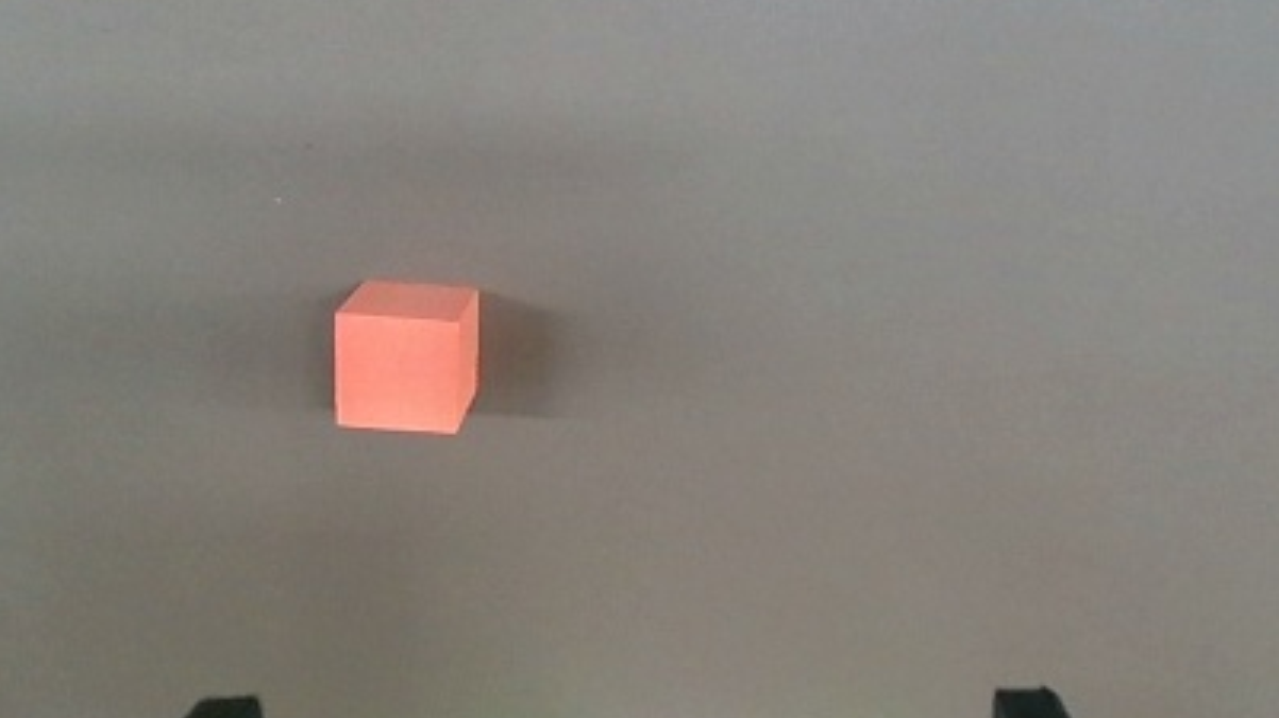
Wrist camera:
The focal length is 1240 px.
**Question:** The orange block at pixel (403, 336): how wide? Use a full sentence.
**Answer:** For the orange block at pixel (403, 336), the width is 0.069 m.

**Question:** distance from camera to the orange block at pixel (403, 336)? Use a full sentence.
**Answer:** Relative to the camera, the orange block at pixel (403, 336) sits at a depth of 0.612 m.

